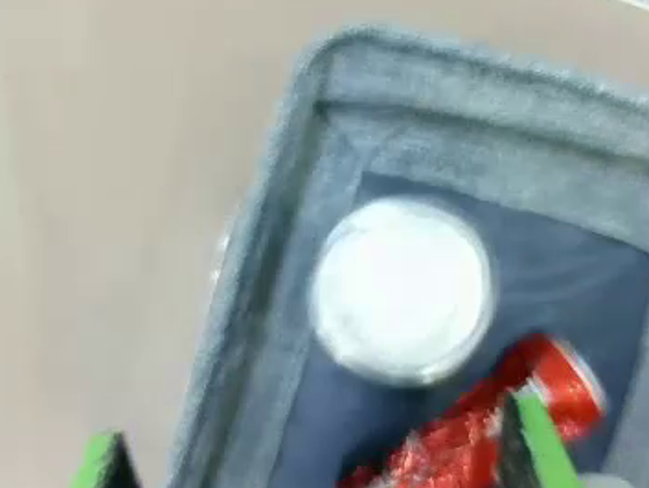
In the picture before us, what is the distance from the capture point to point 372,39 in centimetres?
26.5

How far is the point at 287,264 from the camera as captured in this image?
1.045ft

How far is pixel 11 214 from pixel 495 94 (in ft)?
0.881

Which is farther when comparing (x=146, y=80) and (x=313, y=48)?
(x=146, y=80)

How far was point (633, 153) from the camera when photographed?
0.269 metres

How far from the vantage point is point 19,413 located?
0.333 meters

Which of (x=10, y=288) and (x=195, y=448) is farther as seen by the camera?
(x=10, y=288)

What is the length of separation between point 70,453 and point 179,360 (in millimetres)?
82

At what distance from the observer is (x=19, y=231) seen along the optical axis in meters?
0.351

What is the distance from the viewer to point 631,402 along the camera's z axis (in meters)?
0.301

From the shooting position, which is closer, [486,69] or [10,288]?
[486,69]

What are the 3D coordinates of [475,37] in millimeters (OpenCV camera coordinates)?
(83, -112, 344)

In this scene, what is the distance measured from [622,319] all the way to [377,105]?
160 millimetres

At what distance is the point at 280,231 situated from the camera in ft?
0.985

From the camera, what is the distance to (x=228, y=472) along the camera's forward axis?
0.998 feet

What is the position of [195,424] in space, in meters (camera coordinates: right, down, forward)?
(-0.050, 0.070, 0.250)

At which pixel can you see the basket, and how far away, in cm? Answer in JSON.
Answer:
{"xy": [267, 354], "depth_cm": 31.5}

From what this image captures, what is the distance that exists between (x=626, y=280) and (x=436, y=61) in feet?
0.483
